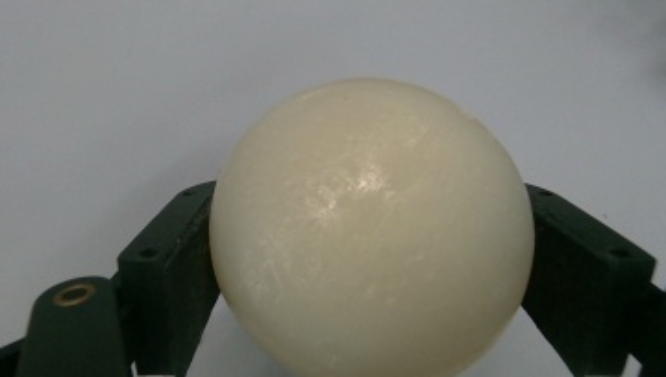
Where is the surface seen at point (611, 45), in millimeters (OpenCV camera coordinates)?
(138, -71, 202)

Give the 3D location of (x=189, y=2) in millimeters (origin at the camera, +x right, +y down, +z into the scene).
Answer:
(-73, -95, 200)

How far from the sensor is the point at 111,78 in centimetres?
17.8

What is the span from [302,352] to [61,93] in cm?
17.1

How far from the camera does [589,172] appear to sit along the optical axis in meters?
0.170

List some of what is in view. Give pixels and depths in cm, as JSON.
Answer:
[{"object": "cream ball", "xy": [372, 233], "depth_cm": 6.9}]

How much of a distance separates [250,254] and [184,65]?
0.142m

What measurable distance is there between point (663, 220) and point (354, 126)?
15.6cm

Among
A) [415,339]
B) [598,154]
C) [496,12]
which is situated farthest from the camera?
[496,12]

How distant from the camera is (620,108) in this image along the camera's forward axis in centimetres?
18.6

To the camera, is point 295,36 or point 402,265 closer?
point 402,265

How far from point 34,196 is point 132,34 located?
89 millimetres

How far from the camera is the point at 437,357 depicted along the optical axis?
0.069 meters

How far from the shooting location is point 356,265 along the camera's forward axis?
6.8 centimetres

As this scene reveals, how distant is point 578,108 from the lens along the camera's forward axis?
0.605ft

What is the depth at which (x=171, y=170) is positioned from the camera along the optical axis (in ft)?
0.524

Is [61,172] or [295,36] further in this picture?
[295,36]

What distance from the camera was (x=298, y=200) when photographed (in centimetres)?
7.2
